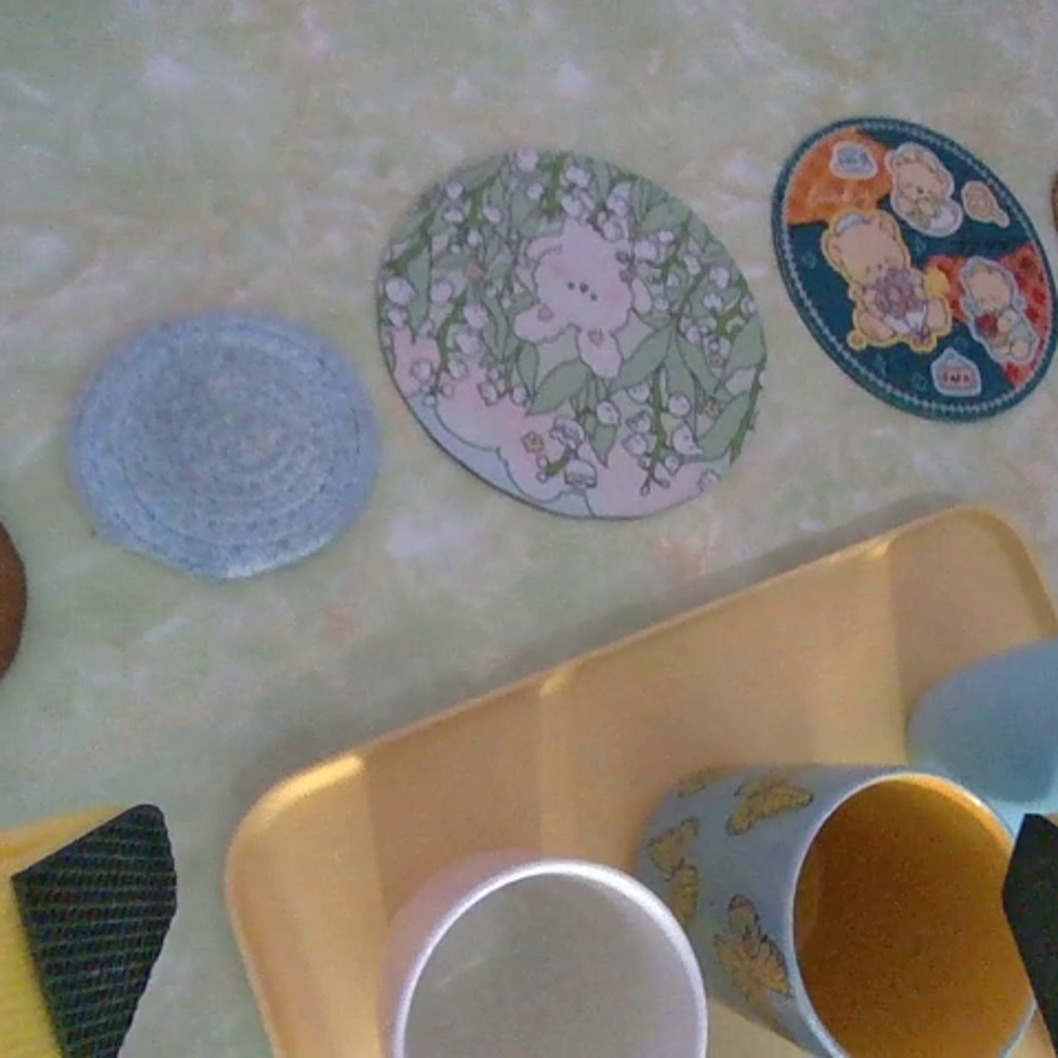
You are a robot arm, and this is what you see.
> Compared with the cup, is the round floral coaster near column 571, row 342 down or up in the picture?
up
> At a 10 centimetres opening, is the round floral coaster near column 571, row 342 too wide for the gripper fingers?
yes
